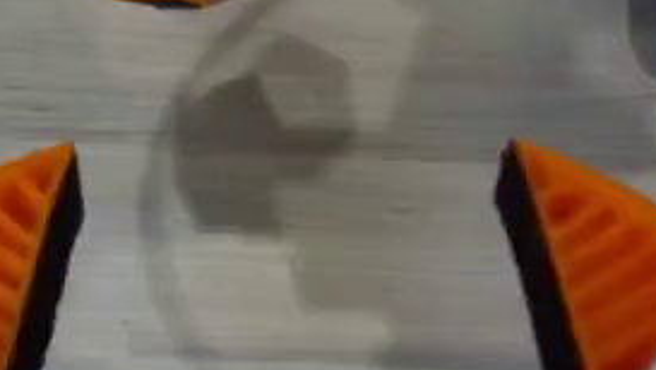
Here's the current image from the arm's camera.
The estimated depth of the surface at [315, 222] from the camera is 37 centimetres.
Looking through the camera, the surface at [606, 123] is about 37 centimetres away.
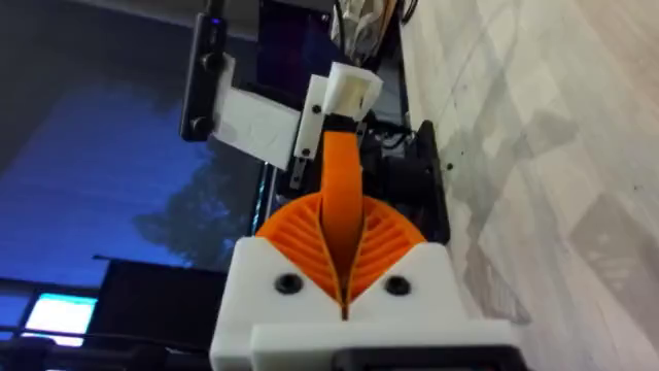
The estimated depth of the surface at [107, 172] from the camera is 233 centimetres.
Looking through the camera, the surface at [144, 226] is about 225 centimetres away.
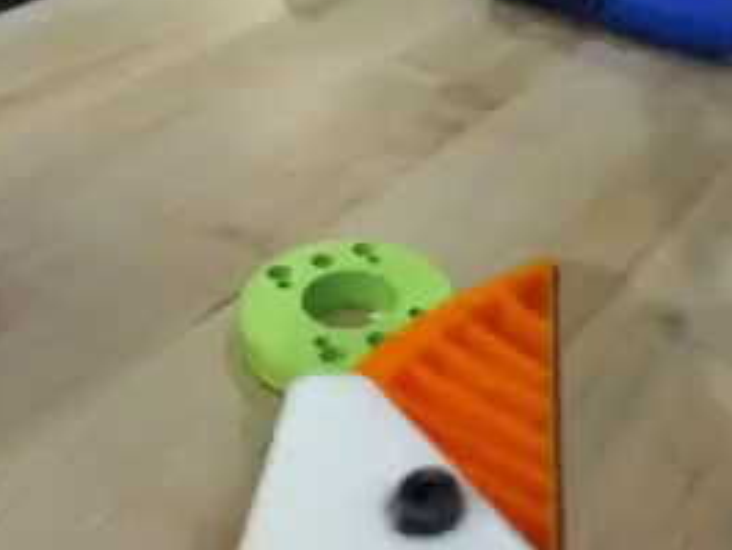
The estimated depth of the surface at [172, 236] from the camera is 49 centimetres.
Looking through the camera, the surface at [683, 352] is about 42 centimetres away.
